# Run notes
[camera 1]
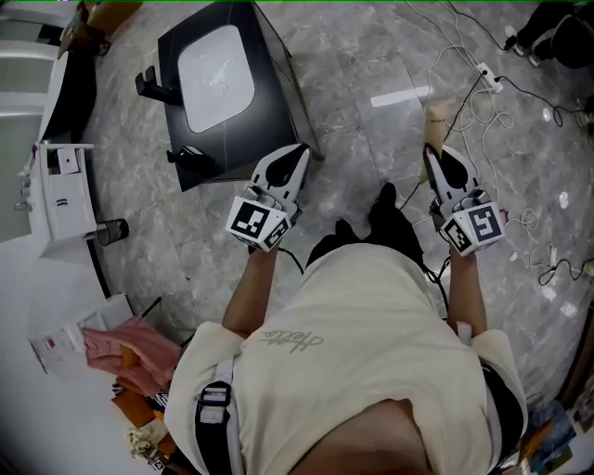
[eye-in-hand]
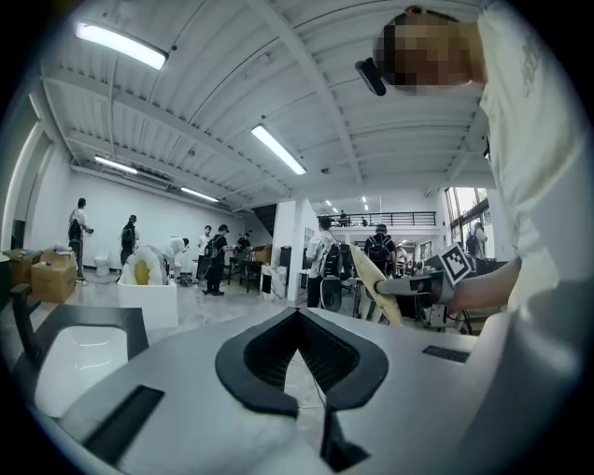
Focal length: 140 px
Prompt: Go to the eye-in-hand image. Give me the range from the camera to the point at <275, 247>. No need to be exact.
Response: About 418 cm

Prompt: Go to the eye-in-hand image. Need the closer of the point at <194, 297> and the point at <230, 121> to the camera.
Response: The point at <230, 121>

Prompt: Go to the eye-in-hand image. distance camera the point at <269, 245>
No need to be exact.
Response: About 429 cm

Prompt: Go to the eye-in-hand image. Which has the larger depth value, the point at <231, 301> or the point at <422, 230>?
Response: The point at <422, 230>

